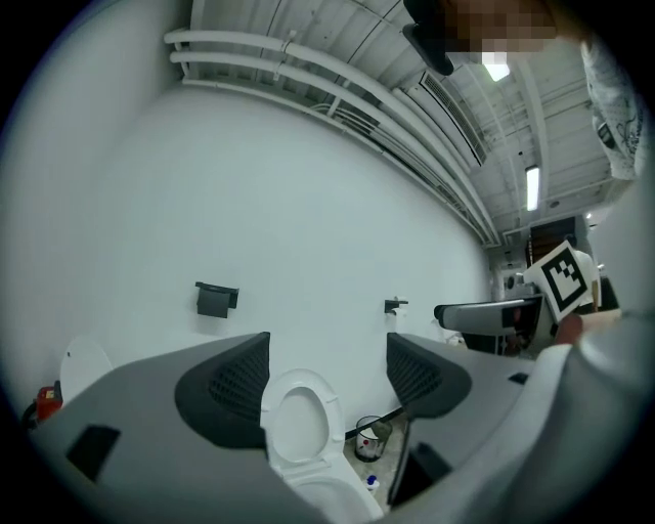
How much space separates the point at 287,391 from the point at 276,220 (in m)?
0.799

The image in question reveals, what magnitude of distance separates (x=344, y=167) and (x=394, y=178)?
0.669m

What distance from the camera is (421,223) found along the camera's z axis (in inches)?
61.05

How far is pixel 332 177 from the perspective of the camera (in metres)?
1.049

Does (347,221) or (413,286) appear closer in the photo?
(347,221)

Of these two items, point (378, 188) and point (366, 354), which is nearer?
point (366, 354)

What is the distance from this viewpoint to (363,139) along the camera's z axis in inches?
47.18

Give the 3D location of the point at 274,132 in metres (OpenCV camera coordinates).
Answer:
(-0.385, -0.929, 0.886)

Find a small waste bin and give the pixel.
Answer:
(369,437)

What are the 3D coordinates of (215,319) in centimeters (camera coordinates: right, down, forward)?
(-52.5, 27.3, 59.9)

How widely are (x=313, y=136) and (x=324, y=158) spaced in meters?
0.234

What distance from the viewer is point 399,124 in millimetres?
1059

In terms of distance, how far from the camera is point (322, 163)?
3.388 feet

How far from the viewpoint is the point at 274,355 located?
0.693 m

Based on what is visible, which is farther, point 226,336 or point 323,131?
point 323,131

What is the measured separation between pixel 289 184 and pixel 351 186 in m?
0.498

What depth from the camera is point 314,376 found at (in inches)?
20.46

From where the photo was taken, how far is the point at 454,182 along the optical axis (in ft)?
4.961
